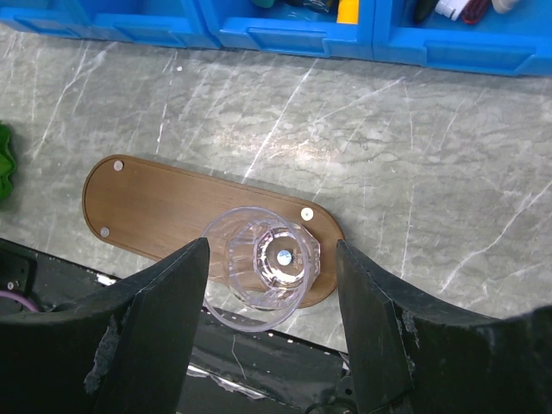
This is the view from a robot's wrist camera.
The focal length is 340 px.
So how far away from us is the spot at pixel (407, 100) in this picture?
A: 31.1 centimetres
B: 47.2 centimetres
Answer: A
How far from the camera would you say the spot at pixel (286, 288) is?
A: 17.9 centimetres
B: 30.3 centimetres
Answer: B
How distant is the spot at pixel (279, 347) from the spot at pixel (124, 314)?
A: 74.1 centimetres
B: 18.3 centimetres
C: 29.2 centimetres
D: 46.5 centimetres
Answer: C
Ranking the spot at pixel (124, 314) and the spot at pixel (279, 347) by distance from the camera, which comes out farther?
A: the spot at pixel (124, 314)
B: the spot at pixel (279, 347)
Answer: B
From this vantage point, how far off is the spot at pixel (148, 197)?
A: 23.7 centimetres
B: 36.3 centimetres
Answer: B
